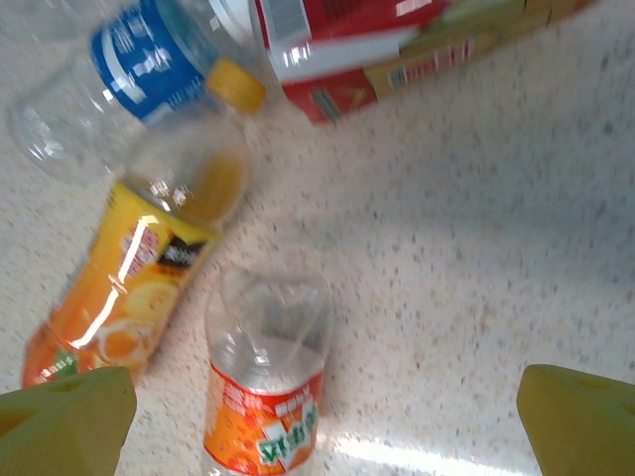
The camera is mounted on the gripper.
> Scanning the gripper left-to-right across the camera view, does it line up with the orange-label bottle @ (120, 297) before or after crossing where it is now?
before
> Scanning this image right to left, as in Arabic, would you reach the orange-label bottle @ (120, 297) after or before the centre?
after
> Which way should the gripper move sideways to bump into the blue-label bottle @ (139, 50), right or left, from the camera's view?
left
> If the gripper slid straight sideways into the blue-label bottle @ (139, 50), which side of the blue-label bottle @ (139, 50), as the camera sees it, would not take the hit, right or left?
left
